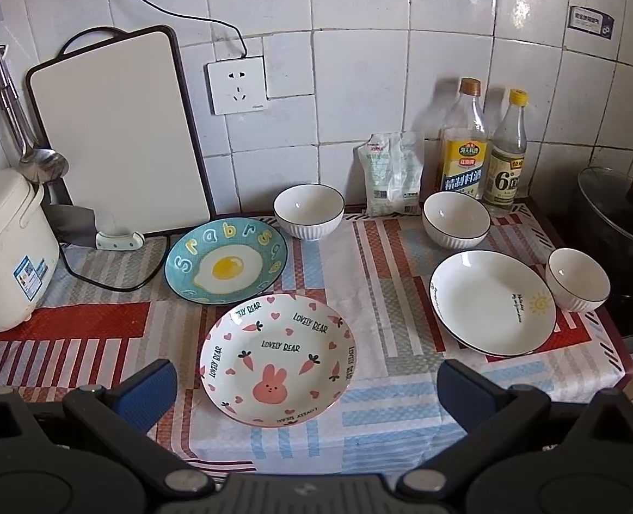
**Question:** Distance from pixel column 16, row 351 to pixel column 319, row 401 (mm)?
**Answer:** 511 mm

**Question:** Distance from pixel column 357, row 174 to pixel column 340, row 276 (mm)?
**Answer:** 213 mm

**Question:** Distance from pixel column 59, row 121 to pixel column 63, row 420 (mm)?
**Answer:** 668 mm

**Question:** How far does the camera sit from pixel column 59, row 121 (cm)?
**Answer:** 56.2 cm

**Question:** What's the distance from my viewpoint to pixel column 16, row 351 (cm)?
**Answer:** 53.2 cm

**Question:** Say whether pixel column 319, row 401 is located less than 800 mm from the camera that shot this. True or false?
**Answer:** true

